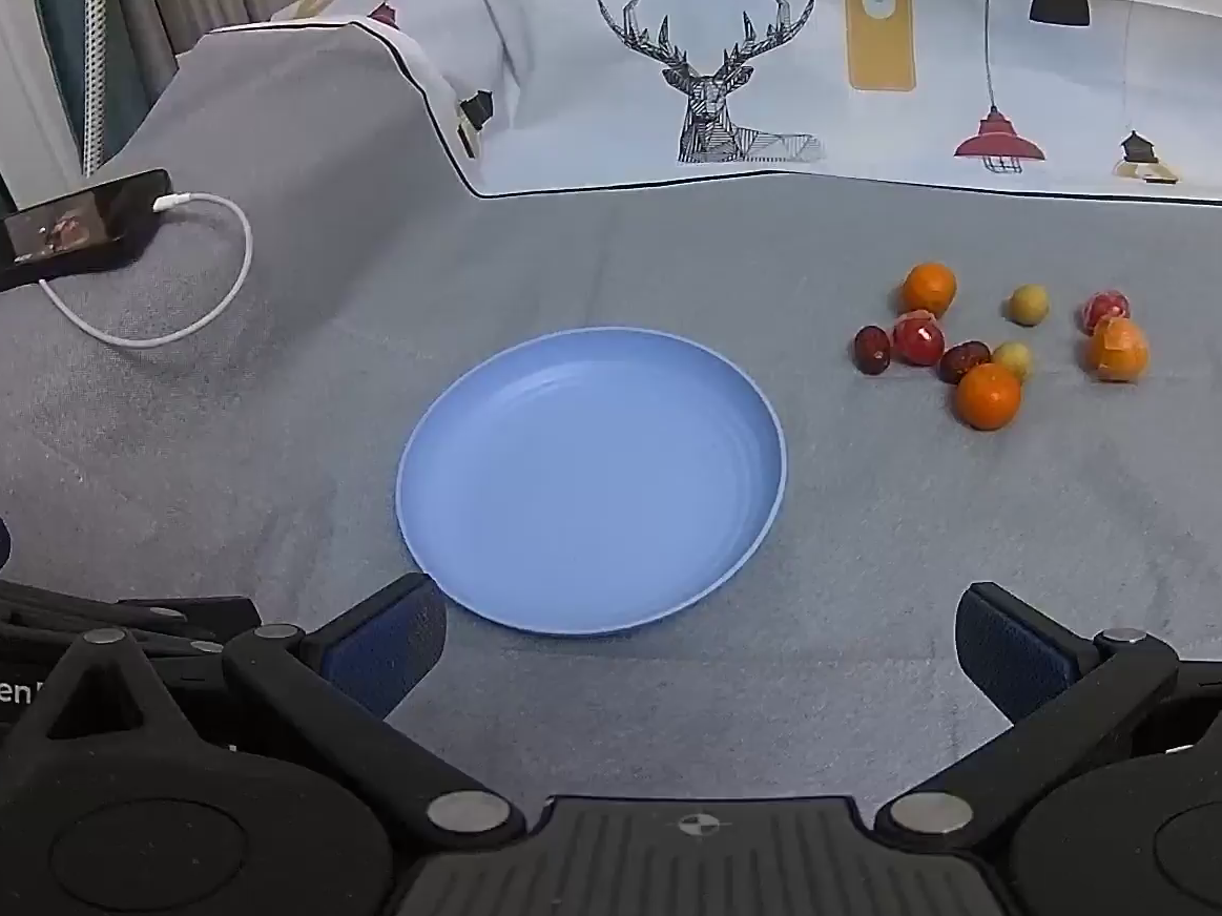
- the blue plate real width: 20.0 cm
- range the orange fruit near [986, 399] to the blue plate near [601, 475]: 21.3 cm
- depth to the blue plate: 40.9 cm
